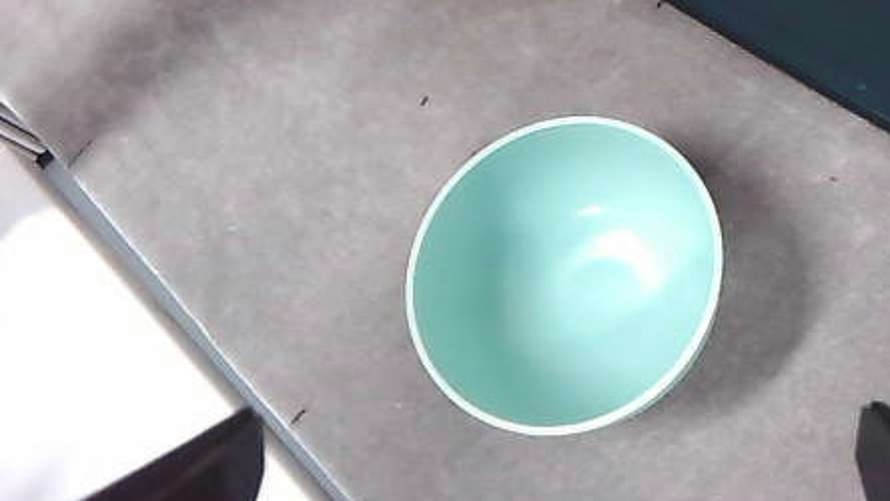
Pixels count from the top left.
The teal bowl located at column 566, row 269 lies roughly 255 mm from the fingertips.
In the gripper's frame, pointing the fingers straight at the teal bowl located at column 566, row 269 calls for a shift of 2 mm right and 85 mm down.
